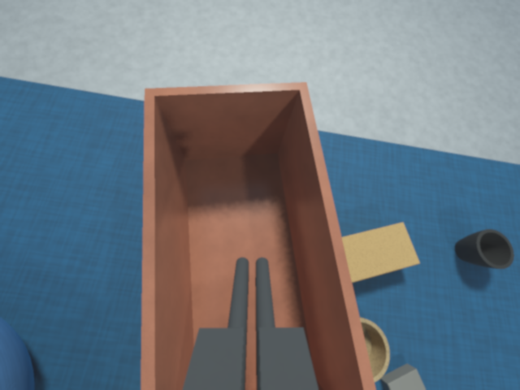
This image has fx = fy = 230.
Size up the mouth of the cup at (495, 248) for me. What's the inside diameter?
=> 0.043 meters.
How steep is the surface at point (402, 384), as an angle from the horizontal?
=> 0°.
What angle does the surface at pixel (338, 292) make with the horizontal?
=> 90°.
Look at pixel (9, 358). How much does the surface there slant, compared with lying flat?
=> 78°.
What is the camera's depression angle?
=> 72°.
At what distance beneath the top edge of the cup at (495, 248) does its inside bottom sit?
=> 0.040 meters.
